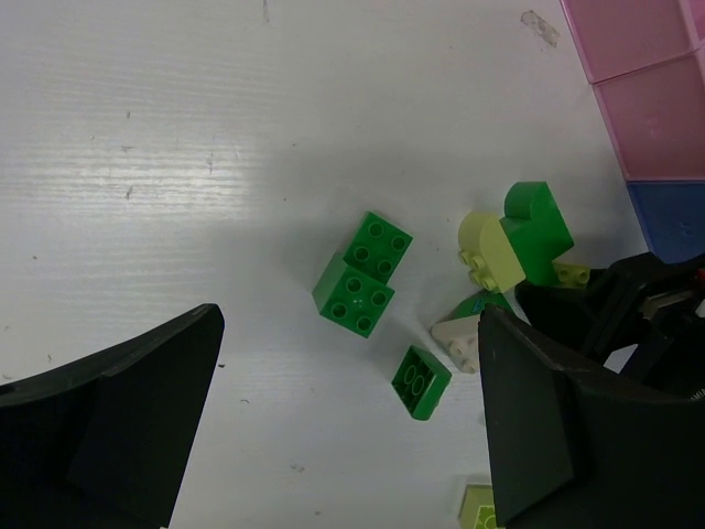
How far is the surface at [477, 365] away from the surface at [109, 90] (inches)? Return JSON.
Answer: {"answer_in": 10.6}
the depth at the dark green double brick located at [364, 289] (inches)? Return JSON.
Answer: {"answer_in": 9.3}
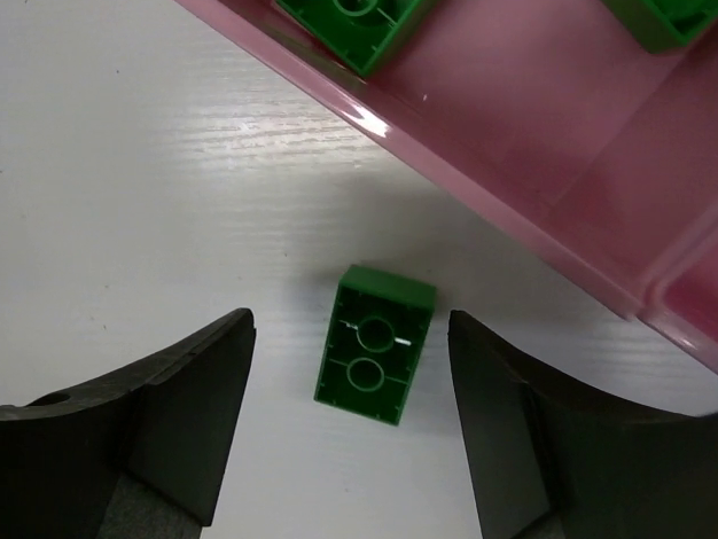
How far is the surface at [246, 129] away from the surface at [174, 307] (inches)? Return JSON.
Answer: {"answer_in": 3.2}
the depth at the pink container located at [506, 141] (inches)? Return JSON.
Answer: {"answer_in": 5.5}
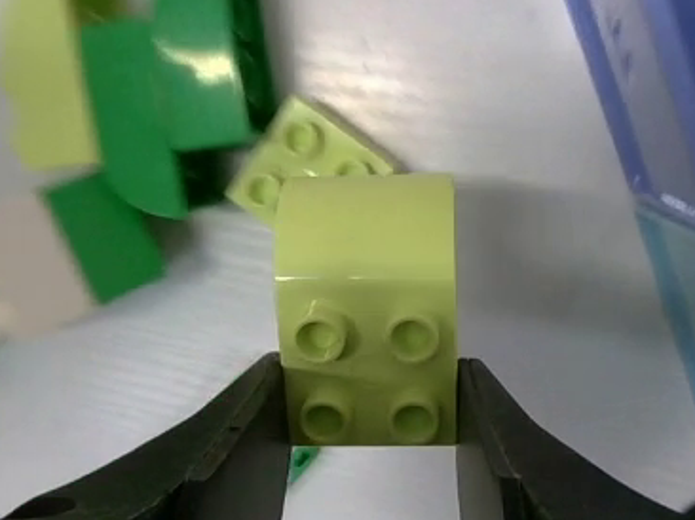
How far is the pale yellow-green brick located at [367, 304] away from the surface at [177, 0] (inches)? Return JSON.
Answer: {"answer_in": 3.6}
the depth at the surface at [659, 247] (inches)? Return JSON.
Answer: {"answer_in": 7.5}
